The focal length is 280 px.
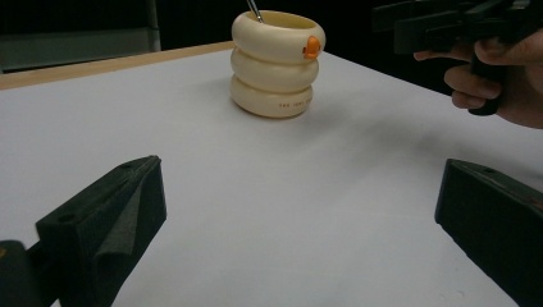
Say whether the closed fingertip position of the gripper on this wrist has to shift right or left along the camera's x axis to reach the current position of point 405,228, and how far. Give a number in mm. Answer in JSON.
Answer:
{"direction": "right", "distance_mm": 95}

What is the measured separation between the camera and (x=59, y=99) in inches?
11.84

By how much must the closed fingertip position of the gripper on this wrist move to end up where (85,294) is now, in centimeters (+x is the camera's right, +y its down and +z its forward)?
(-4.8, 2.2, -5.7)

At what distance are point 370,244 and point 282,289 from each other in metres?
0.076

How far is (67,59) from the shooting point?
4.625ft

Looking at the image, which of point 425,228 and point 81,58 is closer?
point 425,228

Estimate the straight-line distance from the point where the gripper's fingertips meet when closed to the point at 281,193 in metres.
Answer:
0.120

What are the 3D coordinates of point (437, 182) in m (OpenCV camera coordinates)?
(0.163, 0.028, 0.272)

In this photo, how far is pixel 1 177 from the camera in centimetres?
20.4

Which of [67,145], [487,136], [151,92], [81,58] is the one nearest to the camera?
[67,145]

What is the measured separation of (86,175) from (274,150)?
16.2 centimetres

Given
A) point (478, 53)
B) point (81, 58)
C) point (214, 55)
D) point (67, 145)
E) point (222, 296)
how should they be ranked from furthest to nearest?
point (81, 58)
point (214, 55)
point (67, 145)
point (478, 53)
point (222, 296)

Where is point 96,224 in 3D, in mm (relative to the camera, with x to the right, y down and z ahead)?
(-37, 15, 58)

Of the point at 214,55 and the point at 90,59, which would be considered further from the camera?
the point at 90,59

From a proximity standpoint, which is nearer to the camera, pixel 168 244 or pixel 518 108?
pixel 168 244

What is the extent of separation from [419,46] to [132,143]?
0.842 feet

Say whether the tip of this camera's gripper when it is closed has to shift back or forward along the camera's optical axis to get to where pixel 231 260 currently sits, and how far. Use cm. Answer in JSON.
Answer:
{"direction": "forward", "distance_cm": 6.2}

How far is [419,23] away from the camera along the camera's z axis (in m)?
0.209

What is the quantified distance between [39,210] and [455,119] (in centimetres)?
48.1

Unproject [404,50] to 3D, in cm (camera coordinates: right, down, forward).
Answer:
(10.2, -8.0, 21.4)

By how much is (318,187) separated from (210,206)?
0.306ft

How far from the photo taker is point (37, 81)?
367 millimetres

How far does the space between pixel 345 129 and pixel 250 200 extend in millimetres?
165

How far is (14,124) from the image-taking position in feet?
0.840

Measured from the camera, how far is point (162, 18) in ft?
5.122

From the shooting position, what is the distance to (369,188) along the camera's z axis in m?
0.251

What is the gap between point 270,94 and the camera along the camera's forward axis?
30.2cm
